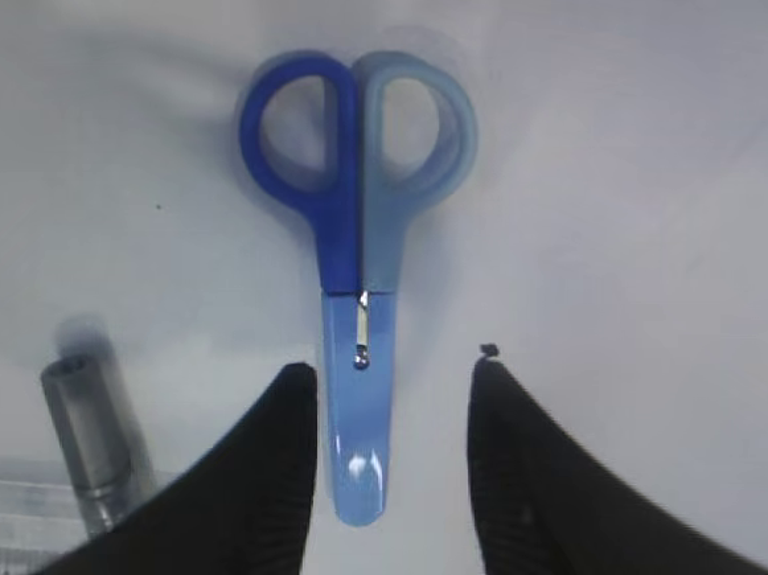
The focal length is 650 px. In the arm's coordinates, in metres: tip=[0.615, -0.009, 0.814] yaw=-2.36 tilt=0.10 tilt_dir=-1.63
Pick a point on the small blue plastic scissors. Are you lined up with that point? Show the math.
Small blue plastic scissors: at (356, 271)
Going straight down, the gripper lands at: (380, 314)
Gap right in the picture ≈ -0.006 m
Gap up in the picture ≈ 0.012 m
Picture right, in the arm's axes = (cos(yaw), sin(yaw)) = (cos(-2.36), sin(-2.36)) = (-0.710, -0.704)
Picture up, in the arm's axes = (-sin(yaw), cos(yaw)) = (0.704, -0.710)
Move = gap right × picture right + gap up × picture up = -0.006 × (-0.710, -0.704) + 0.012 × (0.704, -0.710) = (0.013, -0.004) m
Target = tip + move = (0.615, -0.009) + (0.013, -0.004) = (0.628, -0.013) m
Distance to move = √(0.013² + (-0.004)²) = 0.014 m
Lined up (within 0.02 m)? 0.014 < 0.02, so yes
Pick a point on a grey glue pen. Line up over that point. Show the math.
Grey glue pen: at (89, 436)
Going straight down, the gripper lands at: (380, 314)
Gap right in the picture ≈ -0.069 m
Gap up in the picture ≈ -0.026 m
Picture right, in the arm's axes = (cos(yaw), sin(yaw)) = (cos(-2.36), sin(-2.36)) = (-0.710, -0.704)
Picture up, in the arm's axes = (-sin(yaw), cos(yaw)) = (0.704, -0.710)
Move = gap right × picture right + gap up × picture up = -0.069 × (-0.710, -0.704) + (-0.026) × (0.704, -0.710) = (0.031, 0.067) m
Target = tip + move = (0.615, -0.009) + (0.031, 0.067) = (0.646, 0.058) m
Distance to move = √(0.031² + 0.067²) = 0.074 m
Lined up before the move (within 0.02 m)? 0.074 ≥ 0.02, so no
